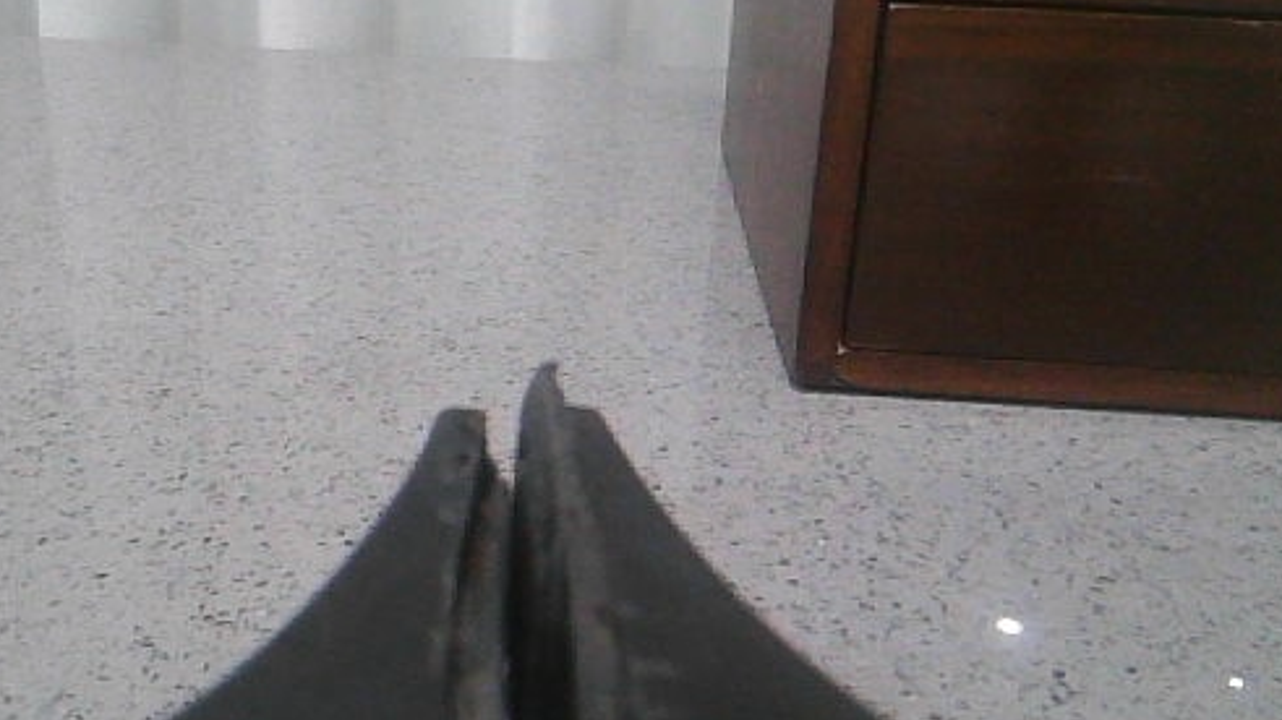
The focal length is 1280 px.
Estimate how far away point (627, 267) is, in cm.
47.0
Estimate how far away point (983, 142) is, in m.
0.347
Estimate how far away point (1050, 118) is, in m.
0.343
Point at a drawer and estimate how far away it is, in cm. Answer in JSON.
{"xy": [1105, 189], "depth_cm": 34.9}
